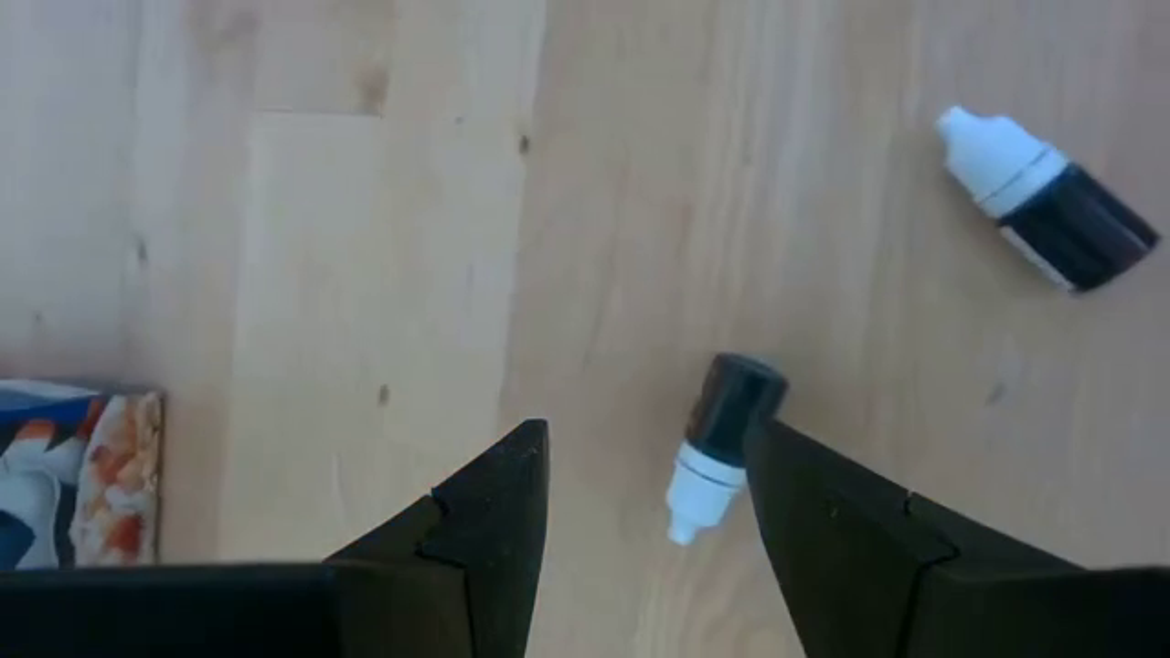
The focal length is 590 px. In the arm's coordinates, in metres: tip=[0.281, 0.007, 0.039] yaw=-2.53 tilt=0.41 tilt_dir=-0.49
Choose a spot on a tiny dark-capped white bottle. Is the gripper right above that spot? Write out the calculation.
Tiny dark-capped white bottle: at (719, 445)
Where the gripper would land: (664, 408)
Gap right in the picture ≈ 0.014 m
Gap up in the picture ≈ -0.006 m
Picture right, in the arm's axes = (cos(yaw), sin(yaw)) = (cos(-2.53), sin(-2.53)) = (-0.819, -0.574)
Picture up, in the arm's axes = (-sin(yaw), cos(yaw)) = (0.574, -0.819)
Move = gap right × picture right + gap up × picture up = 0.014 × (-0.819, -0.574) + (-0.006) × (0.574, -0.819) = (-0.015, -0.003) m
Goal = tip + move = (0.281, 0.007) + (-0.015, -0.003) = (0.266, 0.004) m
Length of the move = √((-0.015)² + (-0.003)²) = 0.015 m
Lined up (within 0.02 m)? 0.015 < 0.02, so yes
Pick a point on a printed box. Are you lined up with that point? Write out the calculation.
Printed box: at (74, 470)
Where the gripper would land: (664, 408)
Gap right in the picture ≈ -0.168 m
Gap up in the picture ≈ -0.018 m
Picture right, in the arm's axes = (cos(yaw), sin(yaw)) = (cos(-2.53), sin(-2.53)) = (-0.819, -0.574)
Picture up, in the arm's axes = (-sin(yaw), cos(yaw)) = (0.574, -0.819)
Move = gap right × picture right + gap up × picture up = -0.168 × (-0.819, -0.574) + (-0.018) × (0.574, -0.819) = (0.127, 0.111) m
Goal = tip + move = (0.281, 0.007) + (0.127, 0.111) = (0.408, 0.118) m
Length of the move = √(0.127² + 0.111²) = 0.169 m
Lined up (within 0.02 m)? 0.169 ≥ 0.02, so no
